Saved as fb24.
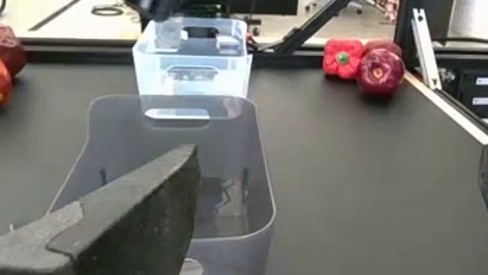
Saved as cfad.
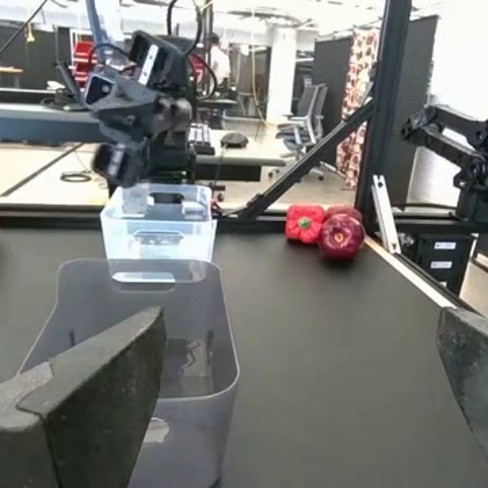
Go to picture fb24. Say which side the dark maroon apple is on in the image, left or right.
right
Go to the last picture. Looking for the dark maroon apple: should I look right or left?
right
